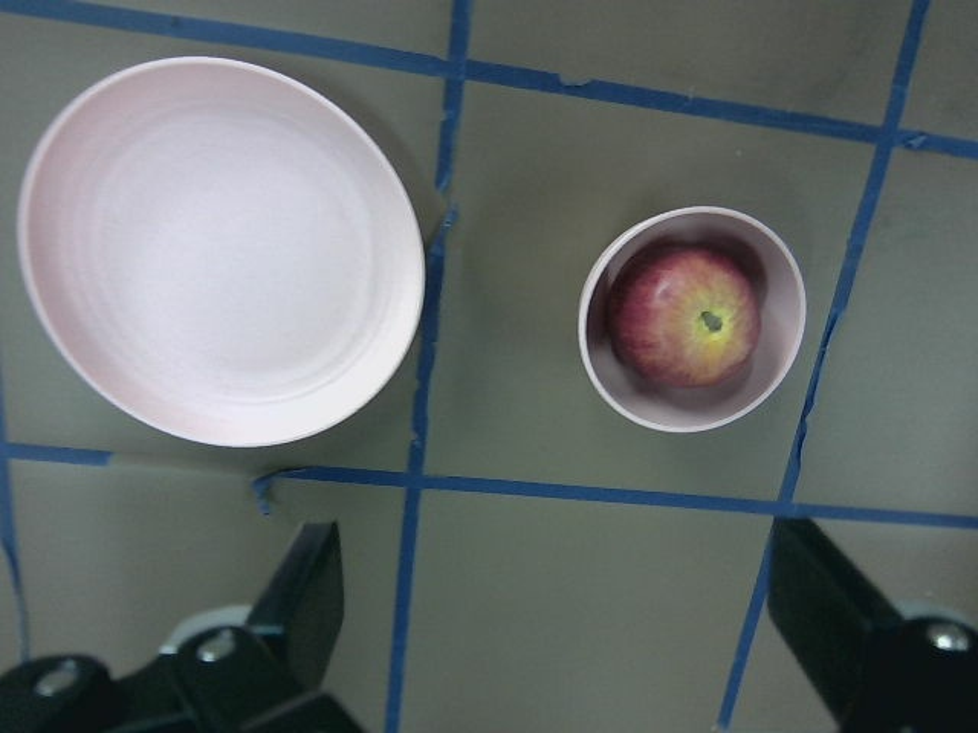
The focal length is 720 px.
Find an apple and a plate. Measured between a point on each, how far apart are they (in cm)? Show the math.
Apple: at (683, 313), depth: about 35.3 cm
Plate: at (219, 237), depth: about 37.9 cm
Difference in the image plane: about 24.3 cm
Depth difference = 37.9 - 35.3 = 2.6 cm
Distance = sqrt(difference in the image plane^2 + depth difference^2) = sqrt(24.3^2 + 2.6^2) = 24.4 cm
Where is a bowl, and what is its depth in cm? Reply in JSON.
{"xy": [653, 405], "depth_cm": 39.3}
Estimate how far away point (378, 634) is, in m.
0.473
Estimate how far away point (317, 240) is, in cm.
38.4
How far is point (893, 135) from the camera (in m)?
0.402
